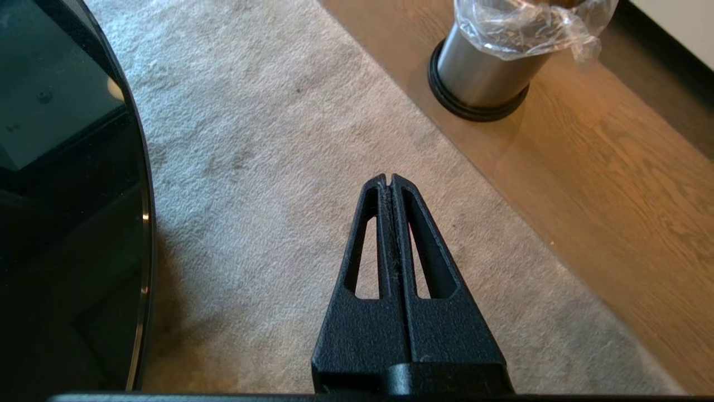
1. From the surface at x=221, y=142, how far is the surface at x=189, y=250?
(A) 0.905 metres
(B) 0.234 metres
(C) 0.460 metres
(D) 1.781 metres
(B)
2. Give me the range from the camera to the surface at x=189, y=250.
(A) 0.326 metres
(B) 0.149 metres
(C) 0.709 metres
(C)
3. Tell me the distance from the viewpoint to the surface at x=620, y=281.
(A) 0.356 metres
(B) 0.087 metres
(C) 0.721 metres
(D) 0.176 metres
(C)
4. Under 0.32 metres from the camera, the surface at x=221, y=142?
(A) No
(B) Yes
(A)
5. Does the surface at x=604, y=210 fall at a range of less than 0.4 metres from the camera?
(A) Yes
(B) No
(B)
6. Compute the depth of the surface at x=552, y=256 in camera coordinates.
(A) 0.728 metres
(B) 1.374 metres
(A)
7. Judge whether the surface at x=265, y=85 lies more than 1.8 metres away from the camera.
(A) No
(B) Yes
(A)
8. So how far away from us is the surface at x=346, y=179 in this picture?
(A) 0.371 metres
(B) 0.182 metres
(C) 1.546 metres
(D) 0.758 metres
(D)
